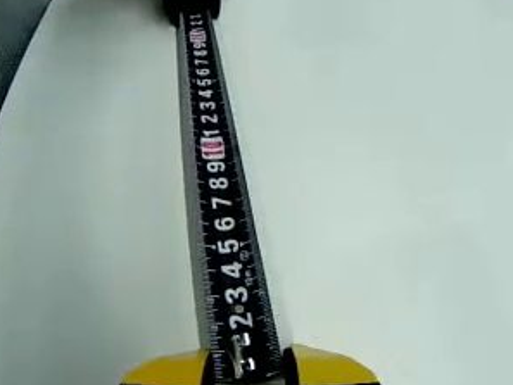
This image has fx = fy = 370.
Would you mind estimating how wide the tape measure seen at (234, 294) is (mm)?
25mm
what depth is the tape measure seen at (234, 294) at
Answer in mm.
129mm
